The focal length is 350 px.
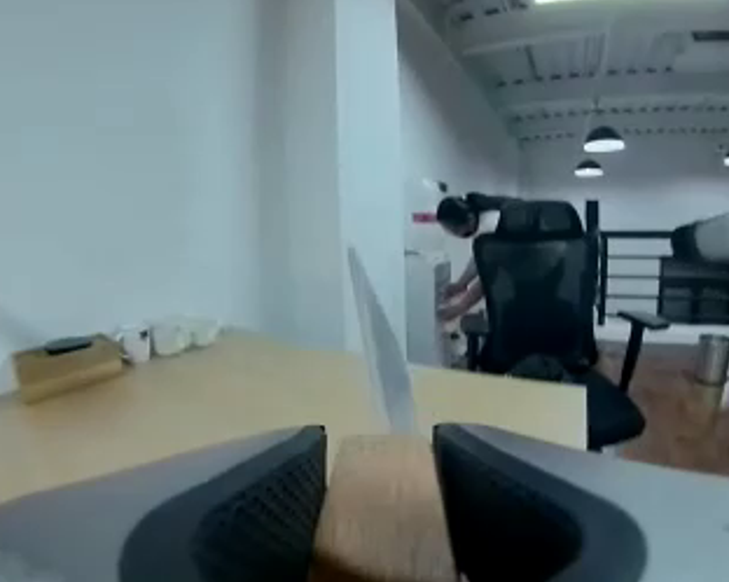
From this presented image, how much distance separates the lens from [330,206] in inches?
46.56

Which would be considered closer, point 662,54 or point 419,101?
point 419,101

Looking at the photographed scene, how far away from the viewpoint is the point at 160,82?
0.779 metres

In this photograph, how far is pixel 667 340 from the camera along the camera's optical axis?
2.419m

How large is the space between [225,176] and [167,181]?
20.3 centimetres

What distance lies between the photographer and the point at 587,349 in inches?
48.09

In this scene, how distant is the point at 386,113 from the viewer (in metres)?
1.382

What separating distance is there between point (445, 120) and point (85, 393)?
111.66 inches

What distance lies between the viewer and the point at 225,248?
3.471 ft

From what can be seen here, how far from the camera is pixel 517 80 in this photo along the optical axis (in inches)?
145.61

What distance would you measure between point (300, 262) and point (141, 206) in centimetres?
59.5

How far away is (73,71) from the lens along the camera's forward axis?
23.09 inches

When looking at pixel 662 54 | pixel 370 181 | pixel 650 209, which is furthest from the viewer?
pixel 650 209

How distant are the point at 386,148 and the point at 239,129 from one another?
2.075 feet

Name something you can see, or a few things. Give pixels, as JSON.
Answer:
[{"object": "brown block", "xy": [382, 576]}, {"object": "card", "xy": [382, 342]}]

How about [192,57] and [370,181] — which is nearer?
[192,57]

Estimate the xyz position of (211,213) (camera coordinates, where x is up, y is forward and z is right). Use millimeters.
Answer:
(226, 997, -464)

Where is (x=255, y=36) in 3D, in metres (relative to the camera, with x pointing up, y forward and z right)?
(0.888, 1.017, -0.390)
